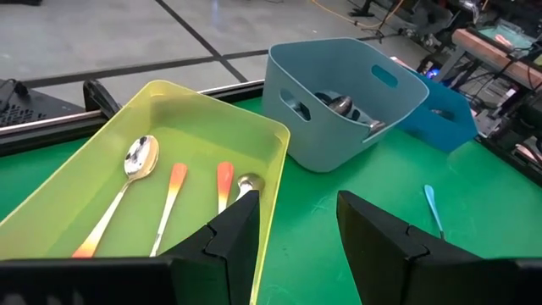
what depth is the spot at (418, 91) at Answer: 18.0 in.
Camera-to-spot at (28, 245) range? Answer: I'd estimate 8.3 in.
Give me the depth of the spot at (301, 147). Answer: 15.1 in or so.
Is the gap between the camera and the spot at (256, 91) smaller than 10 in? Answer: no
